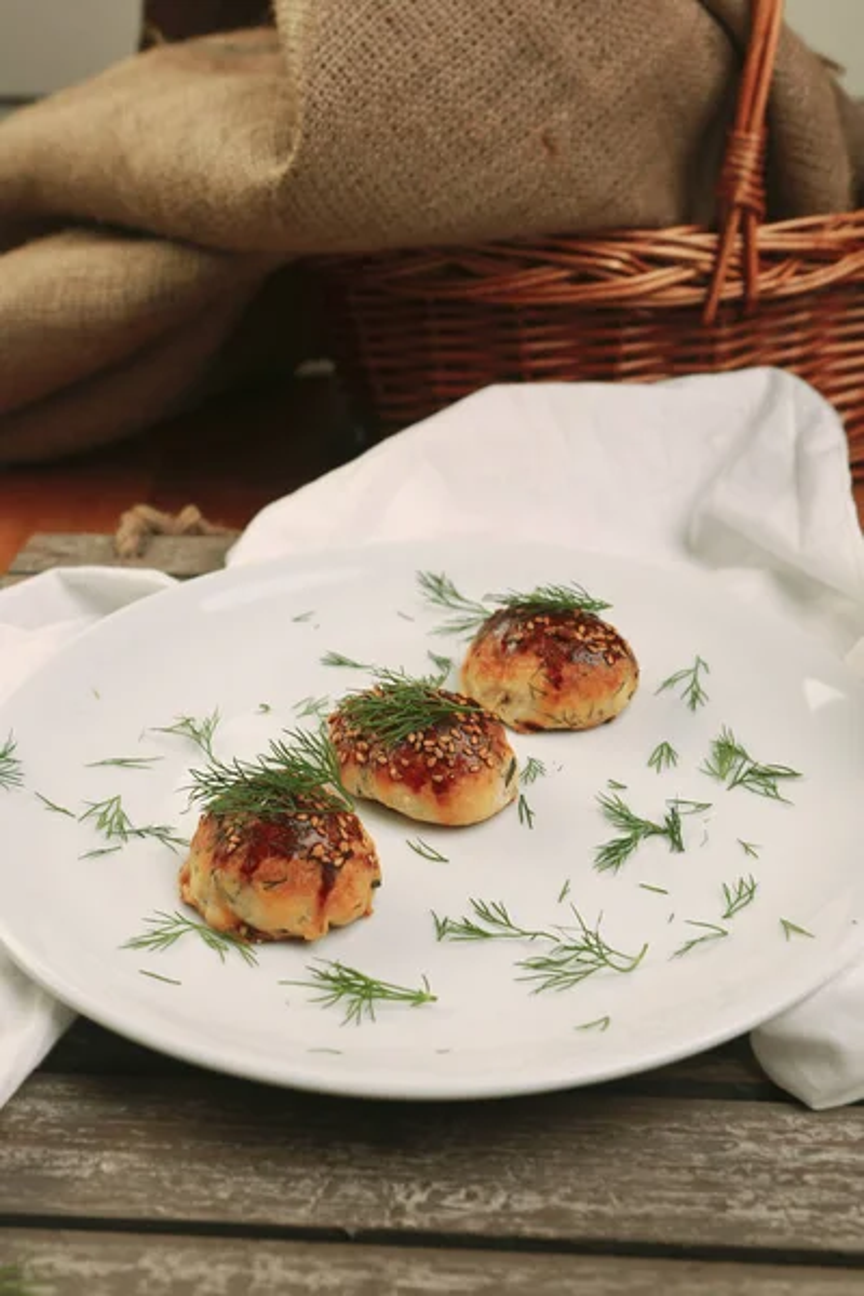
How far does the baked bun at [279, 873] lie from the point of view of this shot (centimetres)? Digits only. -> 71.9
Which is farther away in this picture, point [189, 655] or point [795, 1113]? -> point [189, 655]
Please compute the straight-line distance between point [189, 655] and the baked bun at [279, 873]. Use centimetres. Digits only. -> 18.8
depth from camera for point [206, 934]
Use centimetres. Digits only. -> 72.8
What depth does the camera see point [687, 873] at (centimetres)? Digits only. -> 76.4
how far is point [687, 873] from point [206, 934] in real life
Use centimetres. Digits only. -> 15.4
